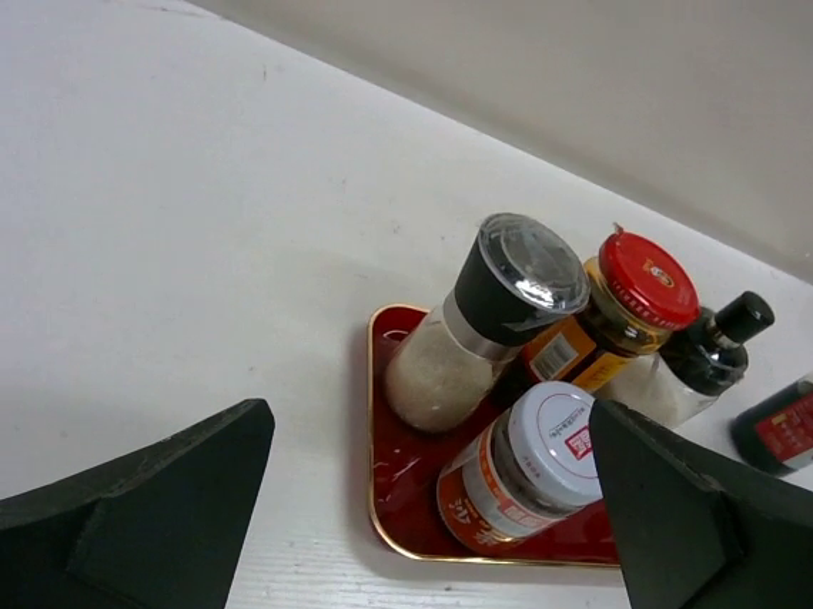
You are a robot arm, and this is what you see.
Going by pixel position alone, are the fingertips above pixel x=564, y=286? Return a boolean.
False.
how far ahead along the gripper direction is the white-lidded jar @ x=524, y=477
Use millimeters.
35 mm.
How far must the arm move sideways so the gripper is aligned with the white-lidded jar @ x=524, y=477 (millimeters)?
Right 41 mm.
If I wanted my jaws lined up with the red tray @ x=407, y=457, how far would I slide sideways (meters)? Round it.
Left 0.02 m.
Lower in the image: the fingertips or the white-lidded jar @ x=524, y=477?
The white-lidded jar @ x=524, y=477.
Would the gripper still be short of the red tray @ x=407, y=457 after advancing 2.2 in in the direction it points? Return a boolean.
True
